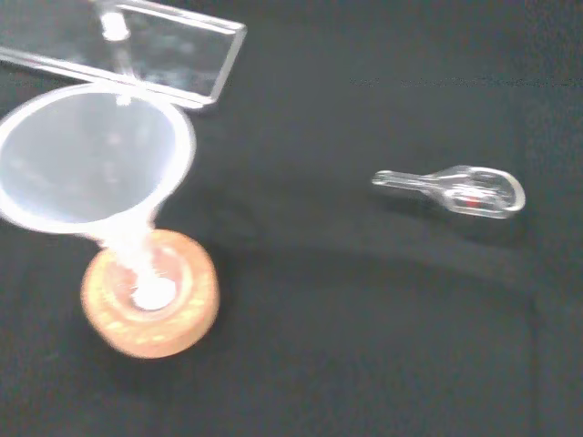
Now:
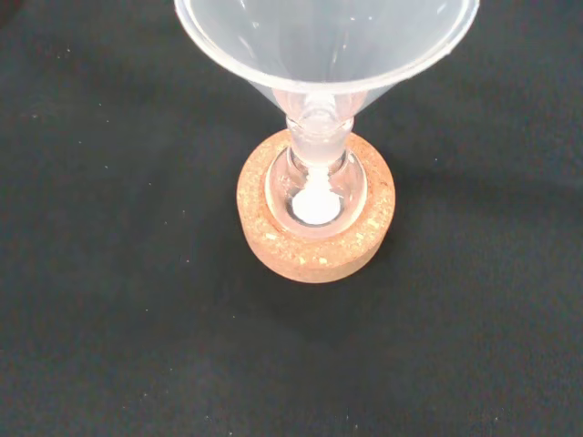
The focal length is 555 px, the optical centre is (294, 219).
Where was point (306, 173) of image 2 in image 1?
[134, 274]
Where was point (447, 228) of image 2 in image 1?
[264, 295]
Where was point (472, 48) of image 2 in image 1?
[274, 154]
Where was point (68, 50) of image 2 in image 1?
out of view
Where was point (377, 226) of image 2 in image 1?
[201, 303]
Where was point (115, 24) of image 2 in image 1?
out of view
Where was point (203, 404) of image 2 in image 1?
out of view
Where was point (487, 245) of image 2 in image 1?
[295, 304]
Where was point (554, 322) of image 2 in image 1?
[348, 356]
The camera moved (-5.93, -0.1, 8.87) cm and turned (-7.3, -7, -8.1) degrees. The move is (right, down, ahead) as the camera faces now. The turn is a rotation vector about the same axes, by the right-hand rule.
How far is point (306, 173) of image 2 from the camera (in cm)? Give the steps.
In image 1: (134, 274)
Lens distortion: small
Without the rotation = (134, 274) rotated by (7.3, 7, 8.1) degrees = (204, 185)
Parallax in x = 204 - 306 = -102 px
Pixels from centre = 204 - 294 = -90 px
Depth = (focal length * move right - pixels from centre * move ahead) / parallax = (555 * (-5.93) - (-90) * 8.87) / (-102) = (-3291.15 - (-798.3)) / (-102) = -2492.85 / (-102) = 24.4 cm
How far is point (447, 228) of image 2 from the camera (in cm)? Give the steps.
In image 1: (264, 295)
Lens distortion: small
Without the rotation = (264, 295) rotated by (7.3, 7, 8.1) degrees = (326, 224)
Parallax in x = 326 - 447 = -121 px
Pixels from centre = 326 - 294 = 32 px
Depth = (focal length * move right - pixels from centre * move ahead) / parallax = (555 * (-5.93) - 32 * 8.87) / (-121) = (-3291.15 - 283.84) / (-121) = -3574.99 / (-121) = 29.5 cm
